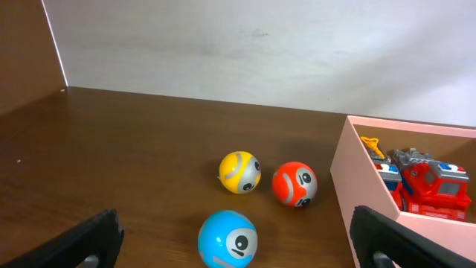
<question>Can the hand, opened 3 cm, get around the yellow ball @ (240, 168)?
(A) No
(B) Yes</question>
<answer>(A) No</answer>
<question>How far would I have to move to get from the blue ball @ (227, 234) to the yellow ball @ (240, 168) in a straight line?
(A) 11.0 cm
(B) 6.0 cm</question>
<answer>(A) 11.0 cm</answer>
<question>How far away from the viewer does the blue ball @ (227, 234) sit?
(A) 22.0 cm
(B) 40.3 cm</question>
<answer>(A) 22.0 cm</answer>
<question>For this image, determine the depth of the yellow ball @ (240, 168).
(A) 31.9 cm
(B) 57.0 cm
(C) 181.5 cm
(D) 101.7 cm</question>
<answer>(A) 31.9 cm</answer>
